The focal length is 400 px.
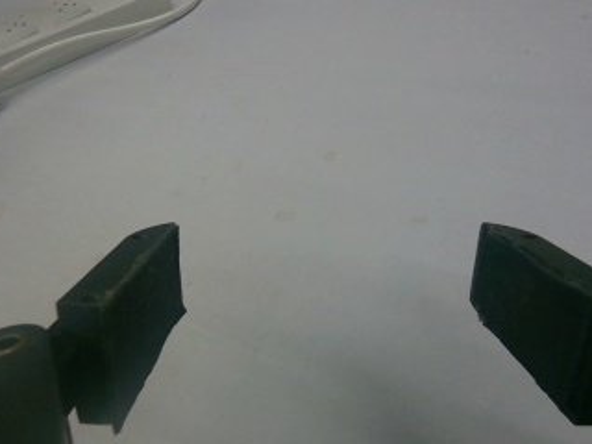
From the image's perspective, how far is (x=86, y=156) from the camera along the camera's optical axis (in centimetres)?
24.1

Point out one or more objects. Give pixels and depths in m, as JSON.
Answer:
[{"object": "strip", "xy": [45, 36], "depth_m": 0.306}]

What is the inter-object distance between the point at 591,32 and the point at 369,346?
9.33 inches

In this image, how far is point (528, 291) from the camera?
7.8 centimetres

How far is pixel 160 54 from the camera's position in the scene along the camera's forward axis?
0.32m

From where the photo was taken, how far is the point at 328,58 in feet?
0.89

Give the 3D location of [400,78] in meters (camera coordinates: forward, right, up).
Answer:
(0.239, 0.062, 0.085)

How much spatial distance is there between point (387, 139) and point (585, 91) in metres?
0.10

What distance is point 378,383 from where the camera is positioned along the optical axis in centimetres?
12.9

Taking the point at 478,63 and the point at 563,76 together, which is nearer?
the point at 563,76

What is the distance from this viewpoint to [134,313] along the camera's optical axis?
7.3 cm

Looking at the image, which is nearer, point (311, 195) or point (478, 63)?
point (311, 195)

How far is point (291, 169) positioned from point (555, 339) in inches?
5.81

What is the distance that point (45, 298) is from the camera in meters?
0.17

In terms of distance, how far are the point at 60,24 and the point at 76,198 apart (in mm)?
188

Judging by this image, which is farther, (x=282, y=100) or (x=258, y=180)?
(x=282, y=100)

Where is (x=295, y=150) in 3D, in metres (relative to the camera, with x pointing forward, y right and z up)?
(0.212, -0.001, 0.037)

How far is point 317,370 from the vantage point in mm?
135
